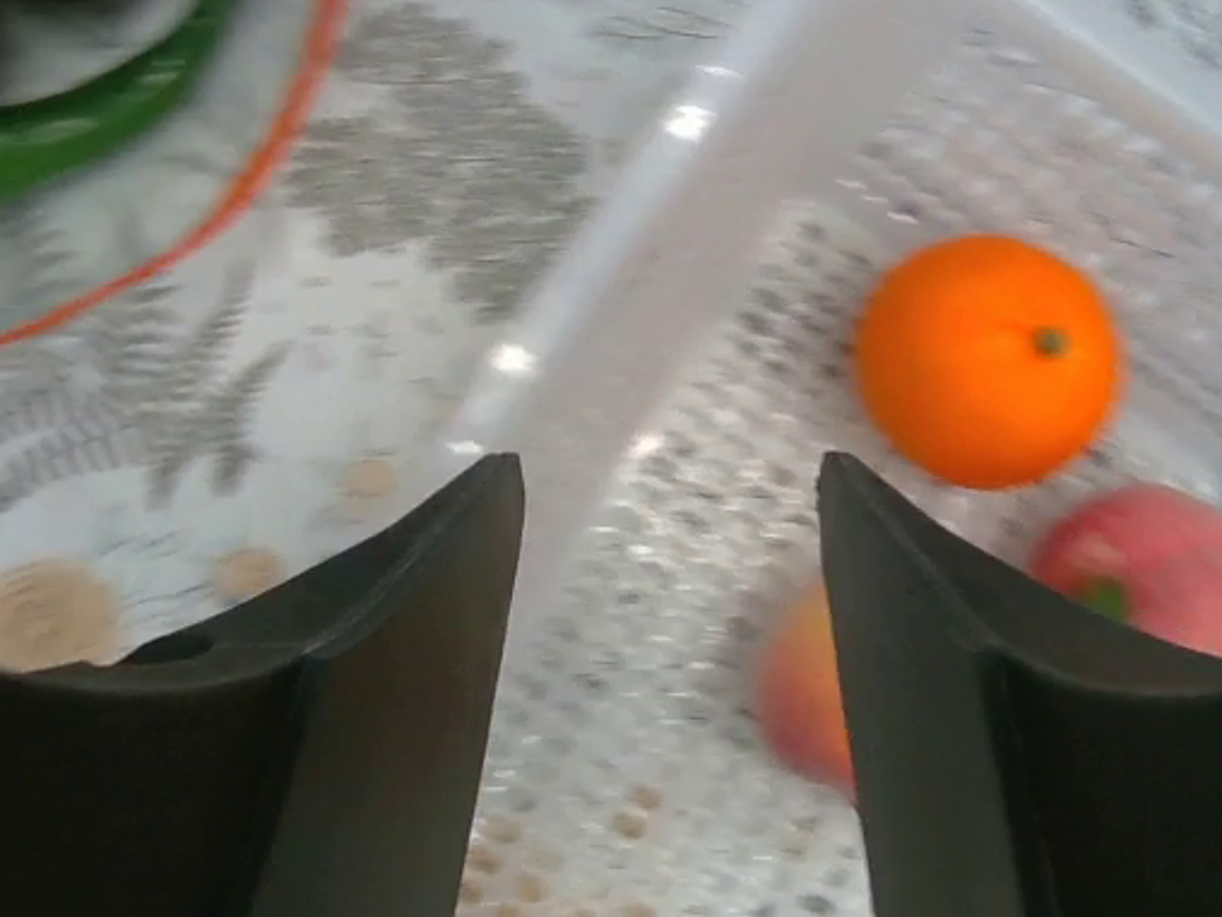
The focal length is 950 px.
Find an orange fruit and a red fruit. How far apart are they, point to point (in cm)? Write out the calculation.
Orange fruit: at (989, 355), depth ≈ 25.3 cm
Red fruit: at (1143, 554), depth ≈ 26.6 cm
Gap across the image ≈ 7.4 cm
Depth gap = 26.6 - 25.3 = 1.3 cm
Total distance = √(gap across the image² + depth gap²) = √(7.4² + 1.3²) = 7.5 cm
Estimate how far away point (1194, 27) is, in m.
0.37
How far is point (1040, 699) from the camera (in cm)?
6.7
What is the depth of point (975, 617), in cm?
8.5
